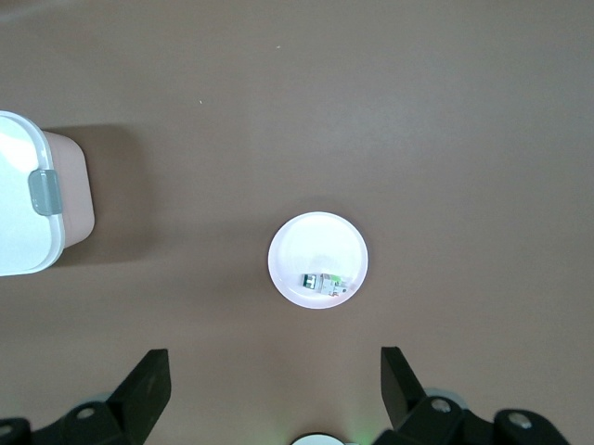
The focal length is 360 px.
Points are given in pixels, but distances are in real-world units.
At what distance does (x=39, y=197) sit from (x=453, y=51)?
2.294ft

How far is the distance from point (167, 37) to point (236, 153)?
0.230m

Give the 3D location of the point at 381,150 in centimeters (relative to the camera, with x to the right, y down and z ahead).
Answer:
(14.8, -13.2, 64.5)

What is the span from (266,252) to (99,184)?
1.098 ft

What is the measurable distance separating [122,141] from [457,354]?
0.755 metres

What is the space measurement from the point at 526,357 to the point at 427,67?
58.9 cm

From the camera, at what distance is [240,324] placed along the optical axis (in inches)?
27.68

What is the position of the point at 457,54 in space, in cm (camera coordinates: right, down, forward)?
(27.3, -29.4, 61.6)

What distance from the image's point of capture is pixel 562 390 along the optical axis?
0.714m

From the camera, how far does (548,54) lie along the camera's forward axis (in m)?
0.614

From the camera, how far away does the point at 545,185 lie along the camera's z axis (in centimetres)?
65.0

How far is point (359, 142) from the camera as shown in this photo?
2.112 ft

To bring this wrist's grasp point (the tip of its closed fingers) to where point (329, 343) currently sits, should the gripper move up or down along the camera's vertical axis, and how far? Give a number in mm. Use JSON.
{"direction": "down", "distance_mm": 176}

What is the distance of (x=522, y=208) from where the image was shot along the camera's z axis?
657 mm

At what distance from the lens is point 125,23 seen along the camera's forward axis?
618mm

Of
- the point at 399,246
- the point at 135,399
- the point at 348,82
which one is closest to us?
the point at 135,399

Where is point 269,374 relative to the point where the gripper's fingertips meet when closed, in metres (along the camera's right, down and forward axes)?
(-0.049, 0.242, 0.555)

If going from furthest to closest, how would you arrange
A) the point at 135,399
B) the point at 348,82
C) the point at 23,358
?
the point at 23,358 > the point at 348,82 > the point at 135,399

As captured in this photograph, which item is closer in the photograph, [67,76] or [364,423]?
[67,76]

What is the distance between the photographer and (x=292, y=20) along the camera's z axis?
24.11 inches

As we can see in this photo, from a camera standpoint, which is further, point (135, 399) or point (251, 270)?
point (251, 270)

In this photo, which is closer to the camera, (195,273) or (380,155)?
(380,155)

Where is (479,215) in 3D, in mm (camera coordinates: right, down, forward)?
(333, -16, 661)

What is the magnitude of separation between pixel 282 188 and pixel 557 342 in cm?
61.5

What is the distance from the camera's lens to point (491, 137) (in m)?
0.638

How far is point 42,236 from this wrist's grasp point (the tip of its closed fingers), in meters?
0.515

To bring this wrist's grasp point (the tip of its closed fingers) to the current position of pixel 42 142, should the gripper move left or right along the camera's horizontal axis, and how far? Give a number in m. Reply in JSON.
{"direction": "left", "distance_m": 0.357}
